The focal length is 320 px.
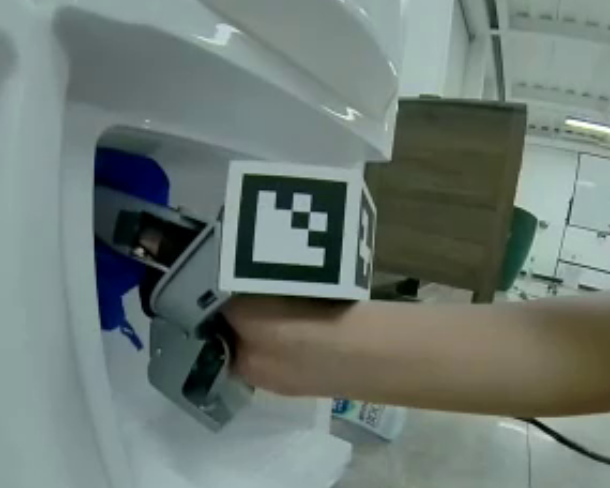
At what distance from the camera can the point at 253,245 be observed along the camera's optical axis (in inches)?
6.21

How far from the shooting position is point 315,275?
155 mm

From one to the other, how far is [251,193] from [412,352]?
11.2 centimetres

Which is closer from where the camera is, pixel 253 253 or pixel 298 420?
pixel 253 253

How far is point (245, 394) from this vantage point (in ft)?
0.636

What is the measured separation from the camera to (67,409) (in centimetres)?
12.2

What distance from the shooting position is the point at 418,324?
0.157m

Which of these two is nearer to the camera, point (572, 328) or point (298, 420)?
point (572, 328)

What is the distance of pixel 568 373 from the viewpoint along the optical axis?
0.126 meters

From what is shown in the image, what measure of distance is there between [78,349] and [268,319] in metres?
0.096

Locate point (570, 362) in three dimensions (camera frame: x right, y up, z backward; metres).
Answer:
(0.139, -0.055, -0.127)

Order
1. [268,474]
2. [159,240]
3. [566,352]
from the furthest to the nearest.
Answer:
[268,474], [159,240], [566,352]

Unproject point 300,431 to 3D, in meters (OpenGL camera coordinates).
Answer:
(-0.011, -0.236, -0.366)

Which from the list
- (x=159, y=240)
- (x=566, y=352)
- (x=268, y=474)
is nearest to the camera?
(x=566, y=352)

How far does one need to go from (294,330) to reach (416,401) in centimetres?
7.7

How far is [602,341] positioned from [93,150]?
27.7 centimetres

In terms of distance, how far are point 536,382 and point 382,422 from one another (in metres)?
0.355

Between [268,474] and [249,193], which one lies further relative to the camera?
[268,474]

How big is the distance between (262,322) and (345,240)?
63 millimetres

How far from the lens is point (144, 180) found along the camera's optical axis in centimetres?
22.5

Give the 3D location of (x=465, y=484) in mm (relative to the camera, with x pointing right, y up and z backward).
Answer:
(218, -323, -324)

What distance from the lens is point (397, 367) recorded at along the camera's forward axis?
151 millimetres

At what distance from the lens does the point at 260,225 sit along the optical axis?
159 millimetres
